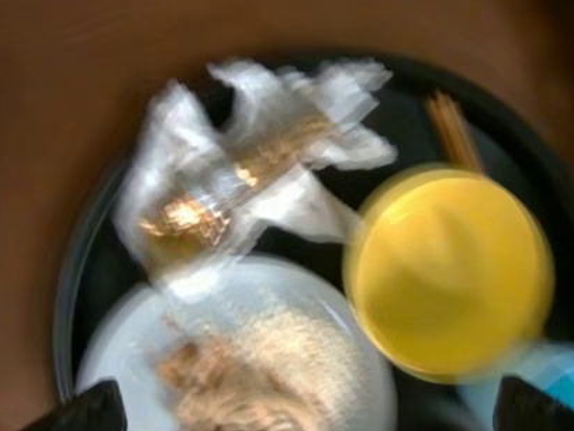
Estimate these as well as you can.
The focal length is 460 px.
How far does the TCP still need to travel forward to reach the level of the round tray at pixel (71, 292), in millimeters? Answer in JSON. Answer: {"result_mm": 156}
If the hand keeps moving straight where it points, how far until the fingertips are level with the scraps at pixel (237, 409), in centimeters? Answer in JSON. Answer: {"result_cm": 13.4}
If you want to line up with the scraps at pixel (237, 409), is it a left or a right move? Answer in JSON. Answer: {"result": "left"}
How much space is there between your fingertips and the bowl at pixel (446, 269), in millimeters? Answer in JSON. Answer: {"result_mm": 238}
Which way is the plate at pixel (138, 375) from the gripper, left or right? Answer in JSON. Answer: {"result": "left"}
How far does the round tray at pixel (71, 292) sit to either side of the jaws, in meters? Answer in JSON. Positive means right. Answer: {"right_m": -0.143}
